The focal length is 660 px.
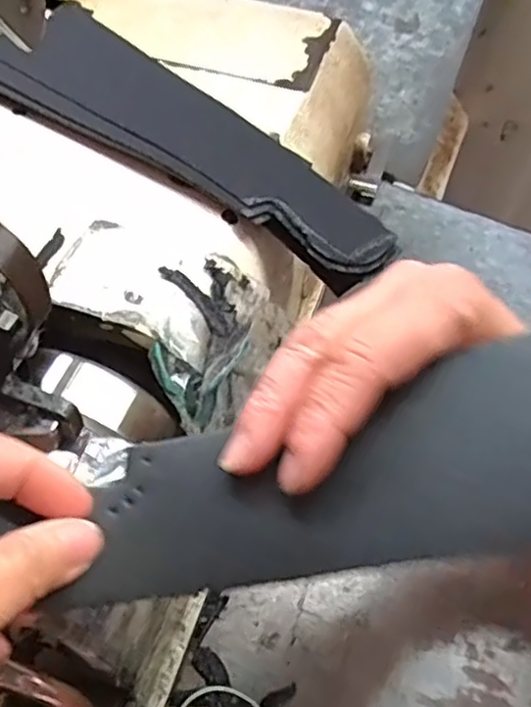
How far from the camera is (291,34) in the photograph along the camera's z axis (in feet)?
1.56

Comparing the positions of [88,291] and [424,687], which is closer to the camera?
[88,291]

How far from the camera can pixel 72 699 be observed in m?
0.23

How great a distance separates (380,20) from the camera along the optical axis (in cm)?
58.1

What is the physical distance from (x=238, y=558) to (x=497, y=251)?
43.1 cm

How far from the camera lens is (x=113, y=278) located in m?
0.32

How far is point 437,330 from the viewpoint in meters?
0.21

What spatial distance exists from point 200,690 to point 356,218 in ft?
0.84

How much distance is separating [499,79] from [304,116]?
0.33 meters

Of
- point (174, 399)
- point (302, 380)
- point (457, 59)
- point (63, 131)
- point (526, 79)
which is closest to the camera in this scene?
point (302, 380)

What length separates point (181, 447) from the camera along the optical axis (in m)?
0.22

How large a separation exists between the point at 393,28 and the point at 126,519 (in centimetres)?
51.5

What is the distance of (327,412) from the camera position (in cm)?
19.8

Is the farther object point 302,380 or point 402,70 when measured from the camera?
point 402,70

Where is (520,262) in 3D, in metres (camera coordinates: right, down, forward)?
(0.206, -0.073, 0.552)

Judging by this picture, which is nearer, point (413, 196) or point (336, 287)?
point (336, 287)

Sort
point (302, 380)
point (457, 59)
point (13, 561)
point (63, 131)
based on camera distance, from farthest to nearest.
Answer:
point (457, 59), point (63, 131), point (302, 380), point (13, 561)

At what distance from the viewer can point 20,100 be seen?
15.22 inches

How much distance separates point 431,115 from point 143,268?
1.189 feet

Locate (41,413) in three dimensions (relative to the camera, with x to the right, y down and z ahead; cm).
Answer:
(-8.4, 2.3, 24.5)

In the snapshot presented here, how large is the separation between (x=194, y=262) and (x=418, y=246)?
0.922 ft

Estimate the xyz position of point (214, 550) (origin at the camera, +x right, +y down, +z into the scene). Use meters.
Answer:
(-0.016, 0.061, 0.203)

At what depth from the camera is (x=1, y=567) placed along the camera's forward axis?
0.17 metres
